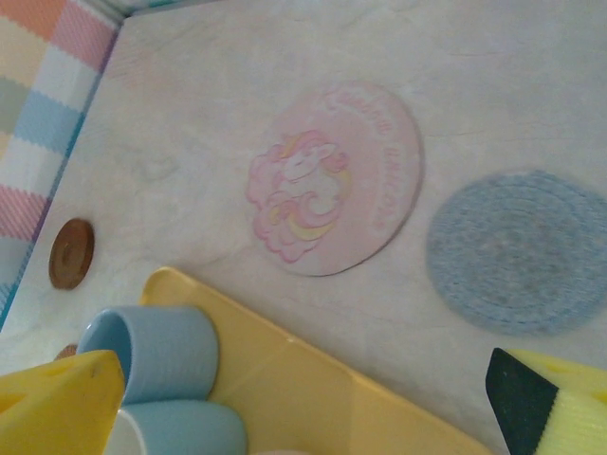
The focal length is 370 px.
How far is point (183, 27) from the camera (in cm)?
54.3
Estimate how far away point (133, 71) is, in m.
0.598
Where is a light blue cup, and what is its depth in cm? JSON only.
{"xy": [165, 348], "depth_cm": 30.4}
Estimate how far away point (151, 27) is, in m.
0.601
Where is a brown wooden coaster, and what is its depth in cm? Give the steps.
Pixel: (70, 260)
Opposite edges: (63, 289), (80, 219)
Size in pixels = √((80 - 63)² + (289 - 219)²) = 72 px
True size ≈ 10.5 cm
Distance = focal length × true size / size in pixels = 370 × 10.5 / 72 = 54.0 cm
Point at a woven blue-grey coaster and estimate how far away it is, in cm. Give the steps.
Pixel: (517, 245)
Opposite edges: (516, 173), (516, 334)
Size in pixels = 334 - 173 = 161 px
True size ≈ 10.2 cm
Distance = focal length × true size / size in pixels = 370 × 10.2 / 161 = 23.4 cm
